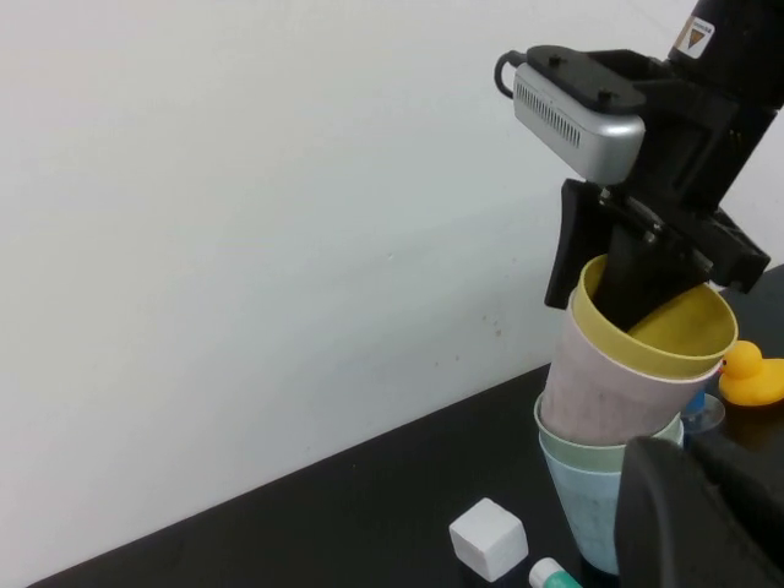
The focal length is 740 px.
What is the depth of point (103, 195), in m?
0.524
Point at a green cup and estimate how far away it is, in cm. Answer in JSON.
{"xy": [592, 458], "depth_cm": 38.9}
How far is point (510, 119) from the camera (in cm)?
62.4
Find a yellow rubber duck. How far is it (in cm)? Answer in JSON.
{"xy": [752, 380], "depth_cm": 56.1}
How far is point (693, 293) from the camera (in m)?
0.340
